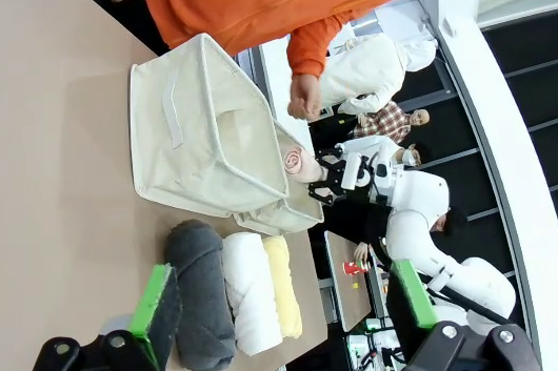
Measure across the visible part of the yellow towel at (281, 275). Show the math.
Actual span ≈ 21.3 cm
Edge pixels: (273, 236), (294, 337)
Apparent span = √((294 - 273)² + (337 - 236)²) = 103 px
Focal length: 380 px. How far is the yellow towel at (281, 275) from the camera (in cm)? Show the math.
Distance from the camera = focal length · actual span / apparent span = 380 · 21.3 / 103 = 78.6 cm
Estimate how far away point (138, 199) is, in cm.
49.7
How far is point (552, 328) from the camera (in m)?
2.955
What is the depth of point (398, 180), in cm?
76.8
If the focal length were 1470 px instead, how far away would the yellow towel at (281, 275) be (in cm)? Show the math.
Distance from the camera = focal length · actual span / apparent span = 1470 · 21.3 / 103 = 304.0 cm
